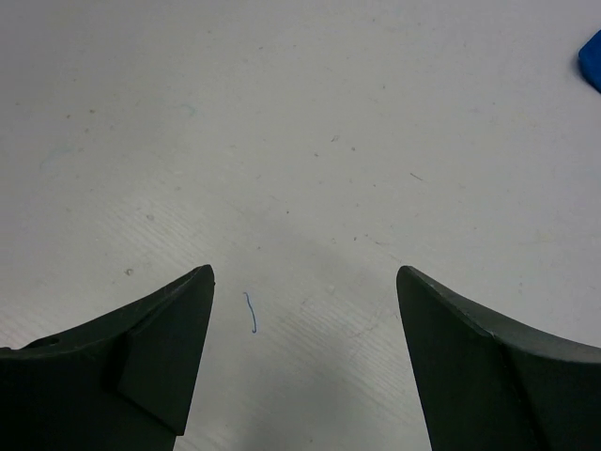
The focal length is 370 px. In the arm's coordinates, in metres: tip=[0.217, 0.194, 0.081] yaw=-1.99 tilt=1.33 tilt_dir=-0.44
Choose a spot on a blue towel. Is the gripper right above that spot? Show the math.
Blue towel: at (587, 68)
Spot straight below the gripper: (297, 315)
Error right in the picture: about 0.241 m
Error up in the picture: about 0.208 m
Picture right, in the arm's axes = (cos(yaw), sin(yaw)) = (cos(-1.99), sin(-1.99)) = (-0.407, -0.913)
Picture up, in the arm's axes = (-sin(yaw), cos(yaw)) = (0.913, -0.407)
Move = error right * picture right + error up * picture up = 0.241 * (-0.407, -0.913) + 0.208 * (0.913, -0.407) = (0.092, -0.305) m
Goal = tip + move = (0.217, 0.194) + (0.092, -0.305) = (0.309, -0.111) m
Length of the move = sqrt(0.092^2 + (-0.305)^2) = 0.319 m
Lined up (within 0.02 m)? 0.319 >= 0.02, so no
